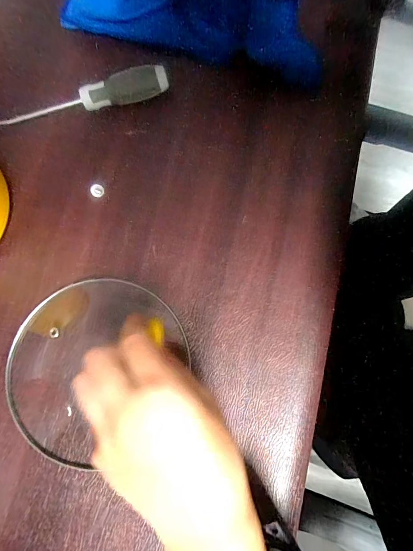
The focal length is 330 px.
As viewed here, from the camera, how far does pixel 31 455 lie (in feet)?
0.933

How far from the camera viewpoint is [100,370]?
0.192 metres

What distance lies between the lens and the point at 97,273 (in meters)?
0.311

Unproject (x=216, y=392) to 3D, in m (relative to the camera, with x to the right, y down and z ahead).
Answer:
(0.009, 0.102, 0.284)

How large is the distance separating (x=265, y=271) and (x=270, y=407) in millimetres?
120

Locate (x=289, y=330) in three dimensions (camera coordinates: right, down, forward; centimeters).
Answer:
(7.4, 4.9, 29.0)

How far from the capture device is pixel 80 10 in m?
0.342

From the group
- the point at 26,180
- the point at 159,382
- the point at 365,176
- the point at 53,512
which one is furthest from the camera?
the point at 365,176

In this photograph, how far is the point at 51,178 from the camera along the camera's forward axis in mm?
332

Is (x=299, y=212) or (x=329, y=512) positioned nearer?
(x=299, y=212)

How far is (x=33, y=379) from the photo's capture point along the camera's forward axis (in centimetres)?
29.7

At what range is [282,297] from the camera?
0.298 m

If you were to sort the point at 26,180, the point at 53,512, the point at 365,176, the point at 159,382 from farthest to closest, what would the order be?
1. the point at 365,176
2. the point at 26,180
3. the point at 53,512
4. the point at 159,382

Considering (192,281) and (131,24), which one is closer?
(192,281)

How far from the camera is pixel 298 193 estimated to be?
1.058 feet

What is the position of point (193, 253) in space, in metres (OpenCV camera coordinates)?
(-0.012, -0.020, 0.311)

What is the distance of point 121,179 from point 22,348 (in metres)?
0.185

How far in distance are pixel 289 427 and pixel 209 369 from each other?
0.274 ft

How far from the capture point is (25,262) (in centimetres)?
32.0

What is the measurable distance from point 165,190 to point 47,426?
239 millimetres

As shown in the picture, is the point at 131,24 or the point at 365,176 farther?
the point at 365,176

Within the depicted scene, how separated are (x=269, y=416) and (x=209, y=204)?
0.663 ft
